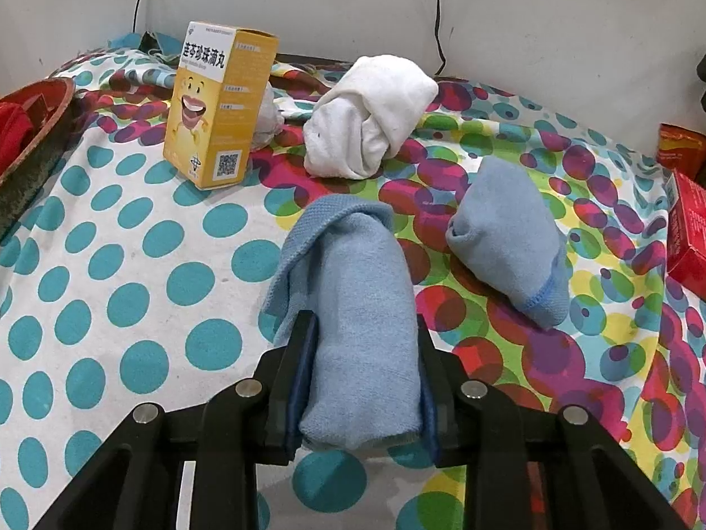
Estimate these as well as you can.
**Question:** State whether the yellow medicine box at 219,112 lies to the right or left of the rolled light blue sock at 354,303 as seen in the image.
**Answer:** Left.

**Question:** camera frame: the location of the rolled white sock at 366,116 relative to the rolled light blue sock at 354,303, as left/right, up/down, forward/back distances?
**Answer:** 0.5 cm to the right / 8.2 cm up / 8.0 cm forward.

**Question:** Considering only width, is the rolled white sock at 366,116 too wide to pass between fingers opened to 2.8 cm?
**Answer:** Yes.

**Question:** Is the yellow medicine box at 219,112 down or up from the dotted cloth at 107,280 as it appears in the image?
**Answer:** Up.

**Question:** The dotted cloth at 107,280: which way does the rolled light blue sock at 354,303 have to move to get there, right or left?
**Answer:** Left.

